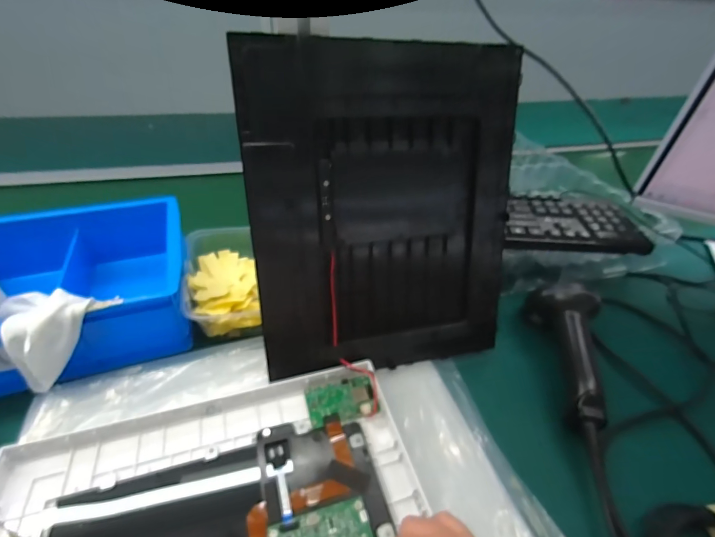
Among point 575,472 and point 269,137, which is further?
point 575,472

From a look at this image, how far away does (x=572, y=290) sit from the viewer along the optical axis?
15.69 inches

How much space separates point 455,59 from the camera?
305mm

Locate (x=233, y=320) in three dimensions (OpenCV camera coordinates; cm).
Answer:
(-13.1, 5.4, 38.9)

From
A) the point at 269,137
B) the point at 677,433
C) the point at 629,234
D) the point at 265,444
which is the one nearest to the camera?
the point at 269,137

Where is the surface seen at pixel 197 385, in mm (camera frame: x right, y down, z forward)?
(-153, 112, 351)

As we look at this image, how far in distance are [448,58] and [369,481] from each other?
1.141 ft

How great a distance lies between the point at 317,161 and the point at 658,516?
37.8cm

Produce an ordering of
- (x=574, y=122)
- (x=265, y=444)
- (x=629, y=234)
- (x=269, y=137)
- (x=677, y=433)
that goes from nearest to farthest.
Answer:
(x=269, y=137) < (x=265, y=444) < (x=677, y=433) < (x=629, y=234) < (x=574, y=122)

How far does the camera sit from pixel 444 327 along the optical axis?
379mm

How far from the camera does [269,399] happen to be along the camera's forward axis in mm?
342

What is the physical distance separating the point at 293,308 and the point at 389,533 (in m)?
0.183

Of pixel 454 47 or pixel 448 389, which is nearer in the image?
pixel 454 47

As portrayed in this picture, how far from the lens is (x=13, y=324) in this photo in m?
0.298

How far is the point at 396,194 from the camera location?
0.326 meters

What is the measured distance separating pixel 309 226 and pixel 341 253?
0.128 ft

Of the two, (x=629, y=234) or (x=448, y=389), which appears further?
(x=629, y=234)

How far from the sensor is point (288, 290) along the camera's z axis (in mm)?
319

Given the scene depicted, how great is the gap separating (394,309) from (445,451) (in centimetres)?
13.1

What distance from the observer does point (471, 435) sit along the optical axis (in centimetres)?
32.9

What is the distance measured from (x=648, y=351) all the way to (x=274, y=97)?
1.531ft

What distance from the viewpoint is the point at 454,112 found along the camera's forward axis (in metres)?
0.319

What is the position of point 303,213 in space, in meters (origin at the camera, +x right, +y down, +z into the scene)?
(-0.044, -0.045, 0.302)
